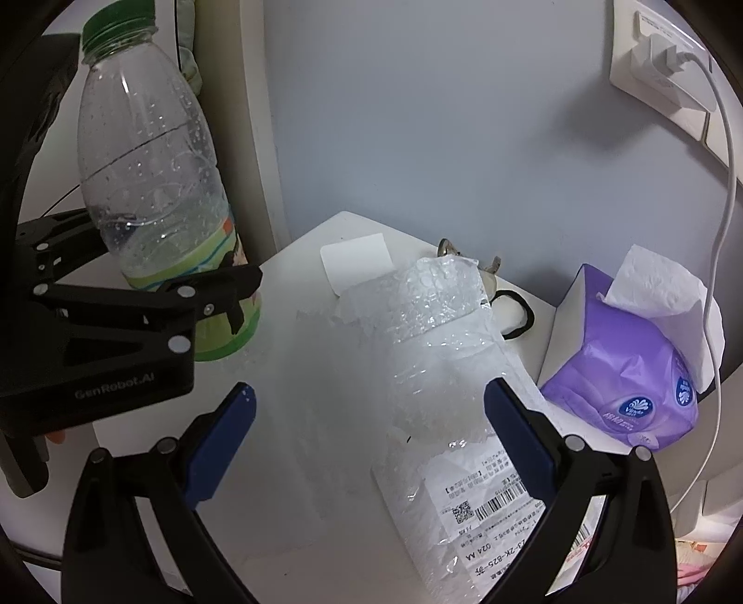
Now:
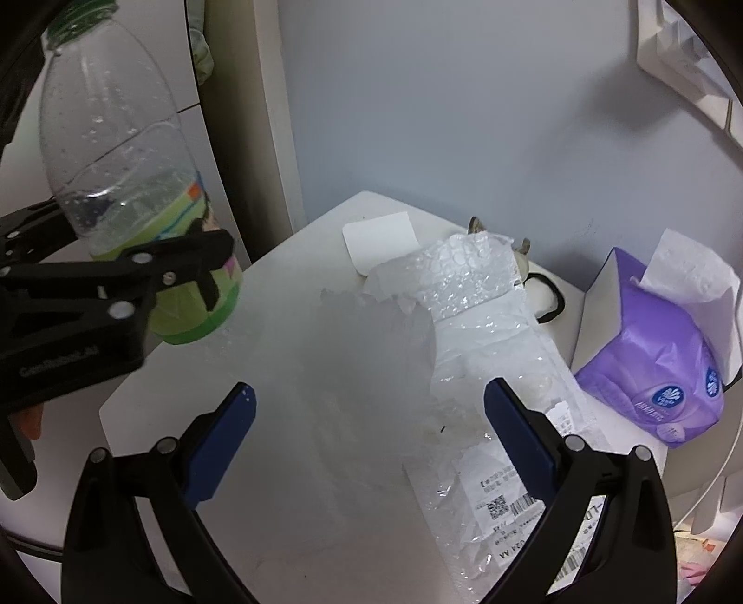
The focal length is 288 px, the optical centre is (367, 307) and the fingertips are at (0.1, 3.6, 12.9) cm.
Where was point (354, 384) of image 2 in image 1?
[328, 397]
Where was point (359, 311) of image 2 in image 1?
[333, 331]
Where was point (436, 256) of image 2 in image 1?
[404, 279]
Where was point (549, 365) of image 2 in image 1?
[514, 379]
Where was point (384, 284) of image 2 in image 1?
[355, 305]
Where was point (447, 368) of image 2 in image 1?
[413, 383]
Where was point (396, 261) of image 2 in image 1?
[367, 283]
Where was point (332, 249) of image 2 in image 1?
[311, 269]
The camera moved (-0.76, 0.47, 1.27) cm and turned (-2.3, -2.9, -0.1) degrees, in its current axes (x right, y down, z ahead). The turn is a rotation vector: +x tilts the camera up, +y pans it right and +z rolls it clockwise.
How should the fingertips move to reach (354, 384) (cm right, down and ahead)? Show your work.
Match in image 1: (328, 397)
Lens distortion: too large to triangulate
Depth by eye ≈ 15.0 cm
Right of the camera = (x − centre x) × depth / focal length = (354 − 367) × 15.0 / 288 = -0.7 cm
Down from the camera = (y − centre y) × depth / focal length = (384 − 307) × 15.0 / 288 = 4.0 cm
From the fingertips = (right, down, depth) − fingertips = (-0.7, 4.0, 15.0) − (0.1, 3.6, 12.9) = (-0.8, 0.4, 2.1) cm
Between the fingers? no
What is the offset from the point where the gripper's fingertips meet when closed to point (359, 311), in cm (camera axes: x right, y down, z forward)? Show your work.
Match in image 1: (333, 331)
Lens distortion: small
Without the rotation = (333, 331) rotated by (2.3, 2.9, 0.1) degrees = (348, 319)
Disparity in x = 348 − 359 = -11 px
Pixels from centre = 348 − 367 = -19 px
Depth = (focal length × move right − pixels from centre × move ahead) / disparity = (288 × (-0.76) − (-19) × 1.27) / (-11) = (-218.88 − (-24.13)) / (-11) = -194.75 / (-11) = 17.7 cm
Right of the camera = (x − centre x) × depth / focal length = (359 − 367) × 17.7 / 288 = -0.5 cm
Down from the camera = (y − centre y) × depth / focal length = (311 − 307) × 17.7 / 288 = 0.2 cm
From the fingertips = (right, down, depth) − fingertips = (-0.5, 0.2, 17.7) − (0.1, 3.6, 12.9) = (-0.6, -3.4, 4.8) cm
Between the fingers? no
